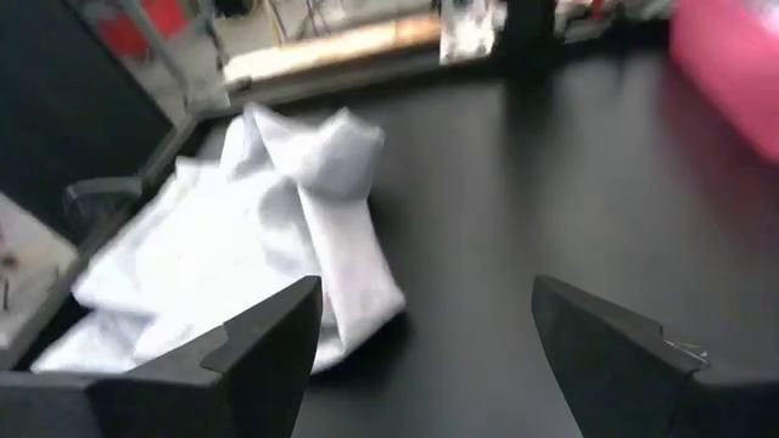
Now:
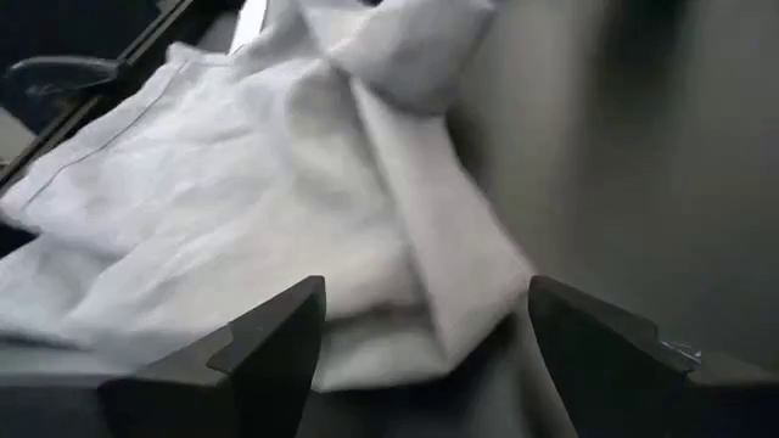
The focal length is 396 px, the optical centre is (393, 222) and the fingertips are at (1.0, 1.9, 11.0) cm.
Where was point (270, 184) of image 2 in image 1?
[249, 261]
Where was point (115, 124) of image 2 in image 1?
[143, 227]
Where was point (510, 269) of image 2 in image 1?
[387, 296]
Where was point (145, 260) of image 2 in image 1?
[171, 317]
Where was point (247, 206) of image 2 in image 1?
[235, 276]
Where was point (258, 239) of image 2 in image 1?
[242, 296]
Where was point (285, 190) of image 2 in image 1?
[258, 264]
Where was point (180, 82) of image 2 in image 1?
[187, 191]
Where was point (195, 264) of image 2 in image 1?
[202, 316]
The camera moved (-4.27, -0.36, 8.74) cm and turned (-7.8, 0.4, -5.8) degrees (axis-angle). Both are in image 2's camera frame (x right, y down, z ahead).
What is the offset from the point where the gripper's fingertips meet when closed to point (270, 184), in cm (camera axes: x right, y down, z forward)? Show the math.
Same point in image 1: (249, 261)
Lens distortion: small
Corrected for the turn = (249, 261) rotated by (7.8, -0.4, 5.8) degrees = (246, 192)
Disparity in x = 246 - 270 = -24 px
Pixels from centre = 246 - 393 = -147 px
Depth = (focal length × move right - pixels from centre × move ahead) / disparity = (396 × (-4.27) - (-147) × 8.74) / (-24) = (-1690.92 - (-1284.78)) / (-24) = -406.14 / (-24) = 16.9 cm
Right of the camera = (x - centre x) × depth / focal length = (270 - 393) × 16.9 / 396 = -5.2 cm
Down from the camera = (y - centre y) × depth / focal length = (184 - 222) × 16.9 / 396 = -1.6 cm
From the fingertips = (right, down, depth) - fingertips = (-5.2, -1.6, 16.9) - (1.0, 1.9, 11.0) = (-6.2, -3.5, 5.9) cm
Would the fingertips close on that exact spot? no
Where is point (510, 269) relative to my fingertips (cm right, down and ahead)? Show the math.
Same point in image 1: (387, 296)
Lens distortion: small
Corrected for the turn = (387, 296) rotated by (7.8, -0.4, 5.8) degrees = (380, 240)
Disparity in x = 380 - 510 = -130 px
Pixels from centre = 380 - 393 = -13 px
Depth = (focal length × move right - pixels from centre × move ahead) / disparity = (396 × (-4.27) - (-13) × 8.74) / (-130) = (-1690.92 - (-113.62)) / (-130) = -1577.3 / (-130) = 12.1 cm
Right of the camera = (x - centre x) × depth / focal length = (510 - 393) × 12.1 / 396 = 3.6 cm
Down from the camera = (y - centre y) × depth / focal length = (269 - 222) × 12.1 / 396 = 1.4 cm
From the fingertips = (right, down, depth) - fingertips = (3.6, 1.4, 12.1) - (1.0, 1.9, 11.0) = (2.6, -0.5, 1.1) cm
Would the fingertips close on that exact spot? maybe
